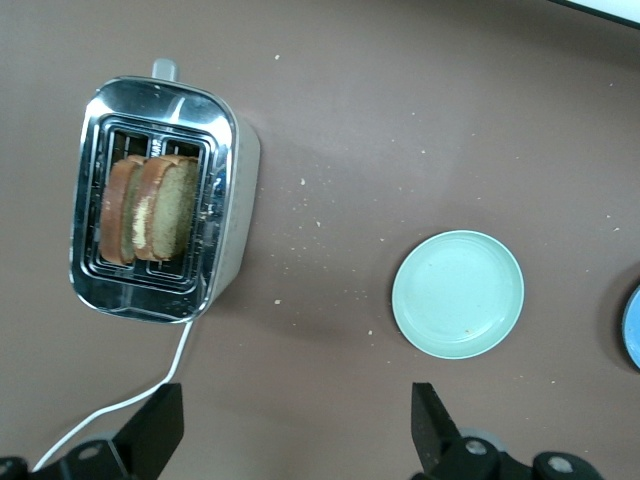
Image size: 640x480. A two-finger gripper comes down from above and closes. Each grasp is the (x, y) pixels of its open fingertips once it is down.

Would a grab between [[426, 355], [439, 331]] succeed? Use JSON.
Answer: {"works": true}

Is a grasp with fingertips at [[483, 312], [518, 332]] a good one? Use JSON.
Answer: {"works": true}

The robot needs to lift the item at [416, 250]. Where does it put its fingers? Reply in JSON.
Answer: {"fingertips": [[416, 350], [435, 330]]}

